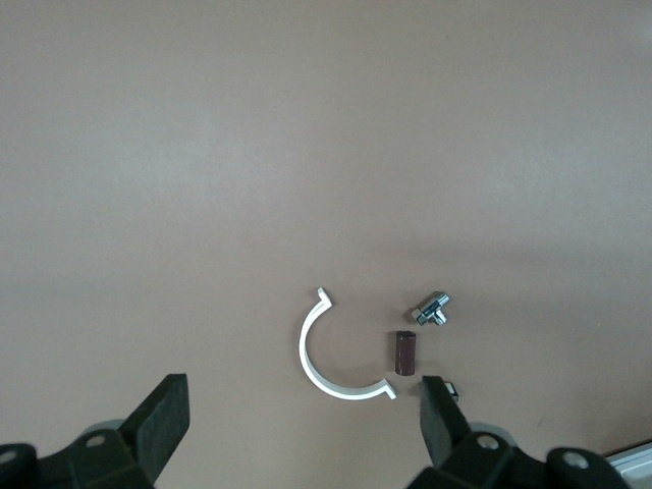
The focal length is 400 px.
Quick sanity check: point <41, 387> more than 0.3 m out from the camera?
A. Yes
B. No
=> A. Yes
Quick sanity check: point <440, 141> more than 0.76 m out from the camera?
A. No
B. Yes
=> A. No
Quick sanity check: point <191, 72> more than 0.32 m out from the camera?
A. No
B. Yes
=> B. Yes
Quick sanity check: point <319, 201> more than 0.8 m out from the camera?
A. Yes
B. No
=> B. No
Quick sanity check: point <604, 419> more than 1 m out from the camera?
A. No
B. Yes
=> A. No
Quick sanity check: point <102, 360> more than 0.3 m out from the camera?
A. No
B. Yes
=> B. Yes
